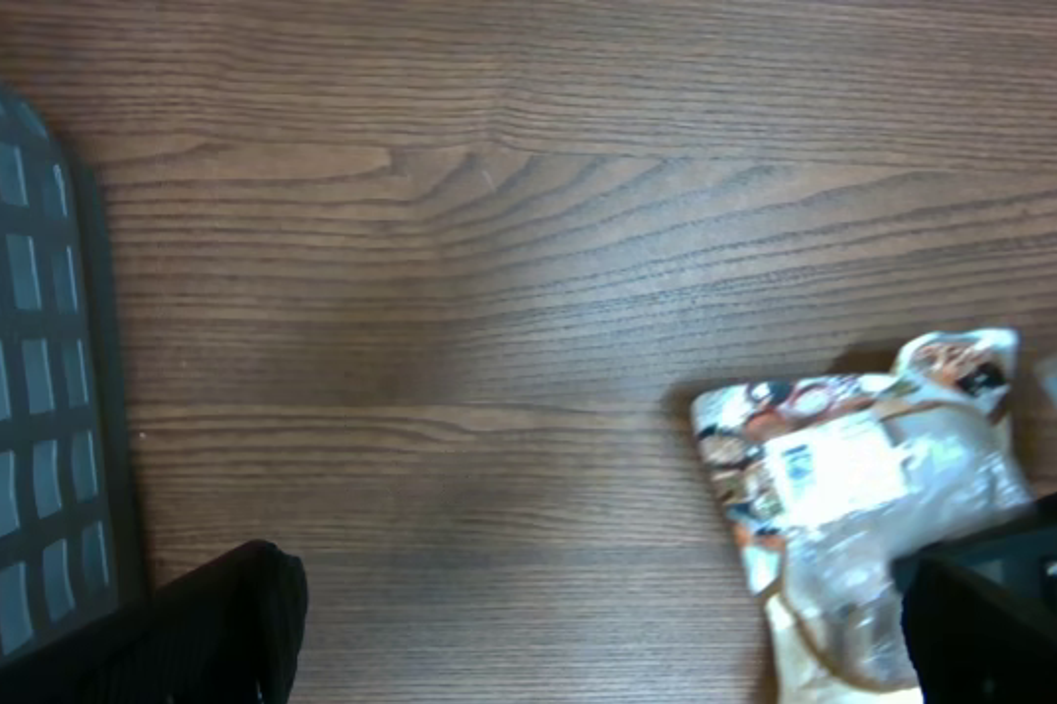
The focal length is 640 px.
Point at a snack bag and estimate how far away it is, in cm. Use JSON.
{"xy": [861, 463], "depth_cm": 26.8}
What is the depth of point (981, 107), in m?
0.328
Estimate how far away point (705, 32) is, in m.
0.313
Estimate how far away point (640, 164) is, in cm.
31.2
